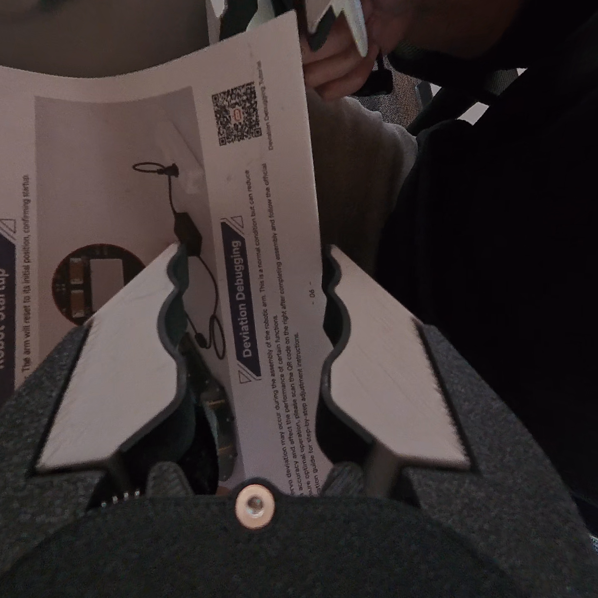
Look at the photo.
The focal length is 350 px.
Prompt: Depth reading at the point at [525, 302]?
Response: 27 centimeters

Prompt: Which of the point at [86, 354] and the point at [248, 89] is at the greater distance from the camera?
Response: The point at [248, 89]

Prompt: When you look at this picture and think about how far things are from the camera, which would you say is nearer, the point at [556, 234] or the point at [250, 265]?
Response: The point at [250, 265]

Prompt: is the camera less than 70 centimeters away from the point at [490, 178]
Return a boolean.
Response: True

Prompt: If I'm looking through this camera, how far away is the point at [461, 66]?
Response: 34 centimeters

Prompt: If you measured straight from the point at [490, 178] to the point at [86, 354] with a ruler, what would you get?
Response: 33 centimeters

